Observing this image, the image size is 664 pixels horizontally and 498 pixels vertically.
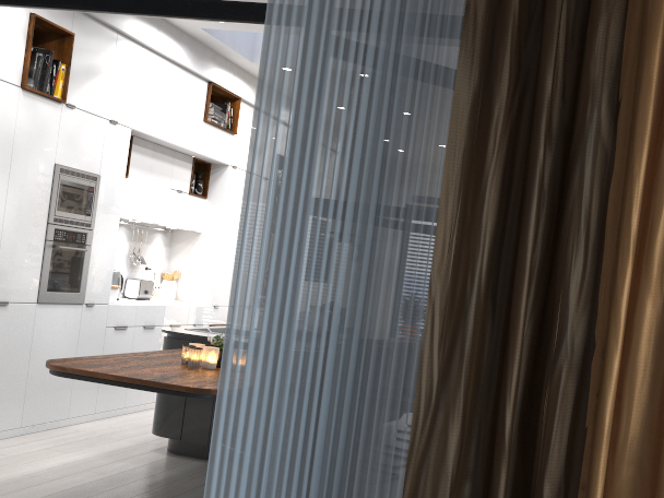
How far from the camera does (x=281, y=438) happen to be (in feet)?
7.81

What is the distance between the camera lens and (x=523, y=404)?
7.15 ft

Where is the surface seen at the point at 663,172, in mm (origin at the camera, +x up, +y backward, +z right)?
(172, -2107, 735)

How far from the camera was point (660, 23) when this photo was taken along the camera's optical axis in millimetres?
2111

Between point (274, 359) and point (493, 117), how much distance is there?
800 mm

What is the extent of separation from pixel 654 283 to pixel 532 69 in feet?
1.84

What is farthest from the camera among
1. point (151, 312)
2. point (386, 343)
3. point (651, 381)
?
point (151, 312)

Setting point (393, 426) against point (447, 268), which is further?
point (393, 426)

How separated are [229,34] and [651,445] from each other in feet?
24.4

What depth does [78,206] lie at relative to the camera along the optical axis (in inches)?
302

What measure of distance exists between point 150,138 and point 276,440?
6.46 meters

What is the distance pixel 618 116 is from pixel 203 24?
6489 millimetres

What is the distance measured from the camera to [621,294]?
2071 millimetres

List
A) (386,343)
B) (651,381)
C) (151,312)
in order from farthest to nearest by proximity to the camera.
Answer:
(151,312)
(386,343)
(651,381)

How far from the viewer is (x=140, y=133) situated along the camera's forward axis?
8317mm

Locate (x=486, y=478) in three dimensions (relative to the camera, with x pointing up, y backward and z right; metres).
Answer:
(-0.52, -2.15, 0.35)

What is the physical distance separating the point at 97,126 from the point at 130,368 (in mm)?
2918

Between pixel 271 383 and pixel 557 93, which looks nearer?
pixel 557 93

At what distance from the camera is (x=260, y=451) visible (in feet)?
7.86

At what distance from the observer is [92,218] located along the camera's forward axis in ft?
25.0

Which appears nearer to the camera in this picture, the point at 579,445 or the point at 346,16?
the point at 579,445

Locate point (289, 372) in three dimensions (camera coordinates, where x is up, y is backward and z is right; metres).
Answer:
(-0.30, -2.38, -0.10)

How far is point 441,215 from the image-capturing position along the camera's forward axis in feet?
7.08
